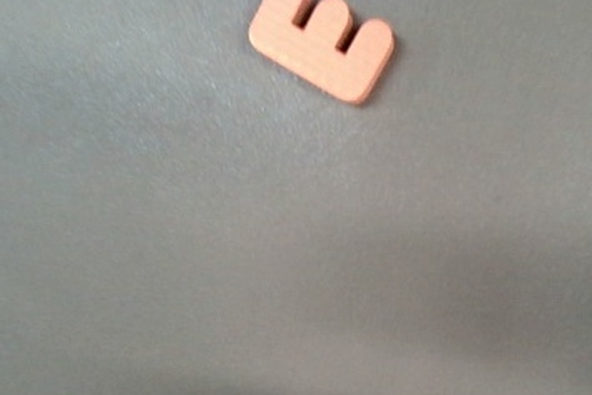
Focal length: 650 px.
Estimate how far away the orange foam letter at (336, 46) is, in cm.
15.1
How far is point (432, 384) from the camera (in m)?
0.172
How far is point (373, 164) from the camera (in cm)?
16.4
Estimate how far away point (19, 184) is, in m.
0.172
